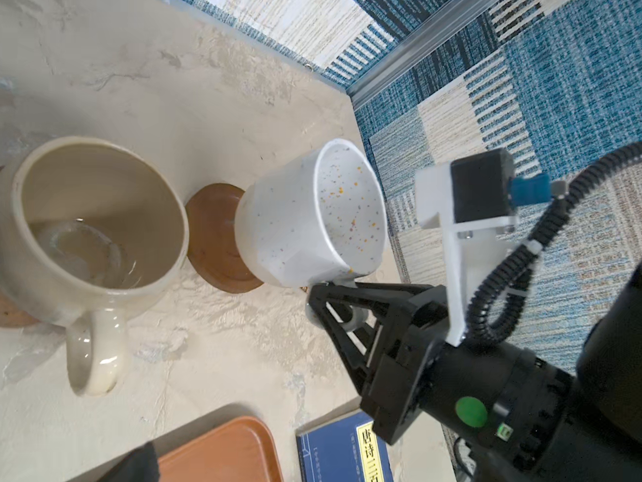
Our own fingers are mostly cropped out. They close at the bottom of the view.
vertical fingertip jog to the beige cup located at [80, 226] in wrist frame - up 1.2 cm
fingertips → the speckled white cup located at [299, 231] - 14.1 cm
the dark brown coaster located at [212, 241] ahead of fingertips along the tool axis - 24.6 cm
gripper advance to level with the beige cup located at [80, 226] - 17.5 cm
L/R offset from the jaws to the dark brown coaster located at [212, 241] - left 9.5 cm
hand lateral shift for the beige cup located at [80, 226] - left 16.9 cm
